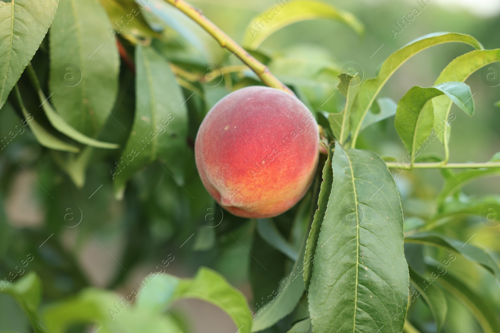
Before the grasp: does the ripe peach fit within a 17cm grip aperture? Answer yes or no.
Yes.
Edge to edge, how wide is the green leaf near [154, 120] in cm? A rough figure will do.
3
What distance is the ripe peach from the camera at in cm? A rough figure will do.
26
